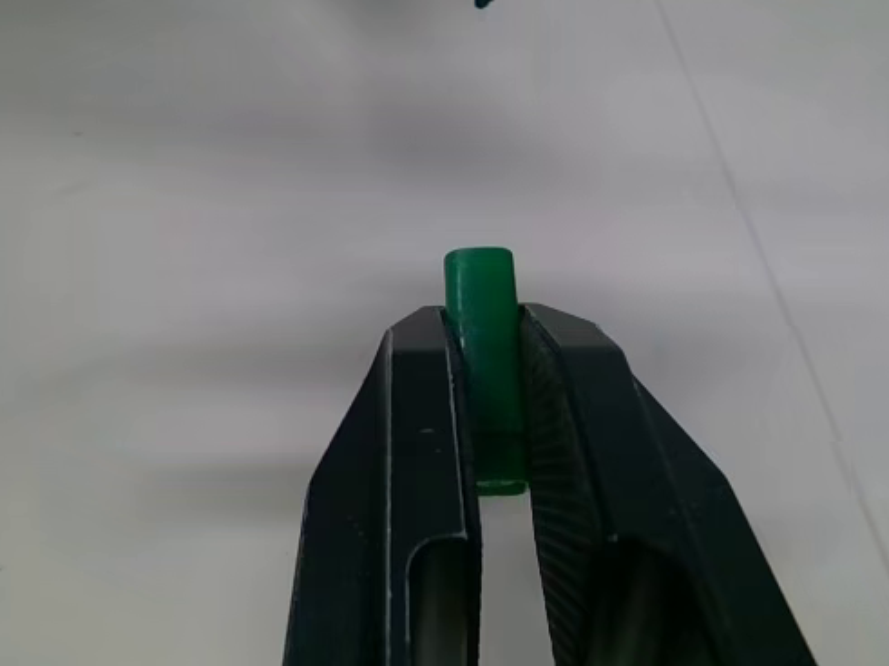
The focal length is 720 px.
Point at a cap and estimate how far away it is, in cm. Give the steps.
Location: (486, 361)
Edge pixels: (474, 248), (508, 494)
Apparent span = sqrt((508 - 474)^2 + (494 - 248)^2) = 248 px
Physical span ≈ 3.4 cm
Distance = focal length * physical span / apparent span = 720 * 3.4 / 248 = 9.9 cm
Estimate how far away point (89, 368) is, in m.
0.177
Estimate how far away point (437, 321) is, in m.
0.091
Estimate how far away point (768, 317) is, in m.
0.265
